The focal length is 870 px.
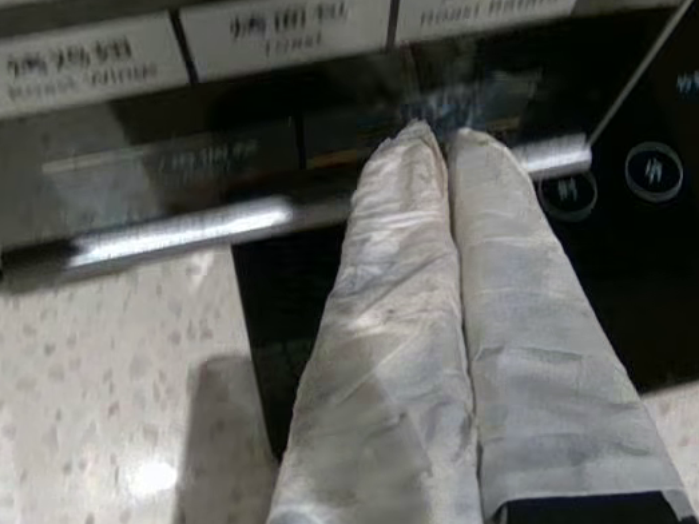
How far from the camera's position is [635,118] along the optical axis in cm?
18.3

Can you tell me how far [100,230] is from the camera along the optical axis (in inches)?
5.67

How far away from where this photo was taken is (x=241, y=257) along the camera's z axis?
174 millimetres

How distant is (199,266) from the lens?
0.177m

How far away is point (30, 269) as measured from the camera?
0.147 meters
